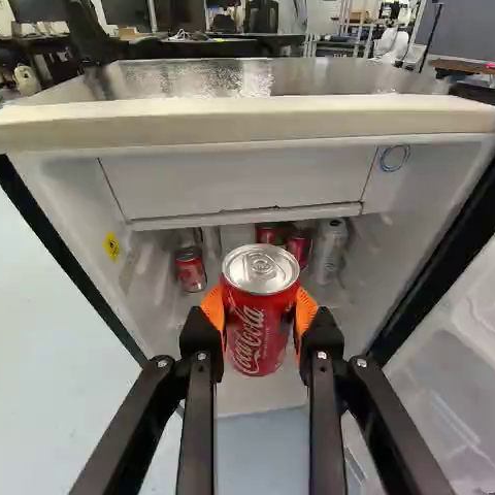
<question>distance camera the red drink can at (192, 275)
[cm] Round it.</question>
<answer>The camera is 52 centimeters from the red drink can at (192, 275).</answer>
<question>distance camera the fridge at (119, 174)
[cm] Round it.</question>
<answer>The camera is 28 centimeters from the fridge at (119, 174).</answer>
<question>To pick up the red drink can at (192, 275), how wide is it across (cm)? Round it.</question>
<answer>Close to 5 centimeters.</answer>
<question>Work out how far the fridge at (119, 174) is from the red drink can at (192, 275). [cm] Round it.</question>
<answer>It comes to 27 centimeters.</answer>
